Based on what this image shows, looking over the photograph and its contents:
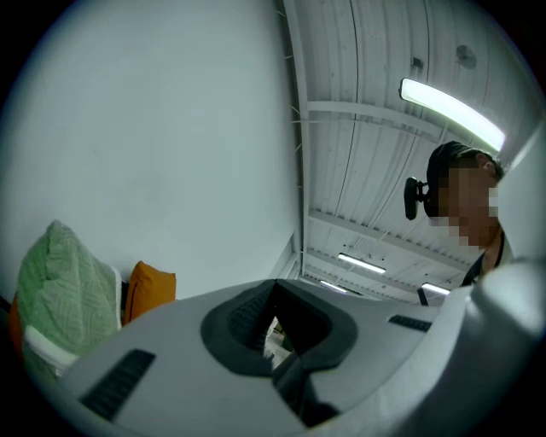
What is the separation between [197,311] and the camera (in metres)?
0.058

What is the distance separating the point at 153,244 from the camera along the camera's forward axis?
38.0 cm

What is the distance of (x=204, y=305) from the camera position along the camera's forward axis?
6.4 centimetres
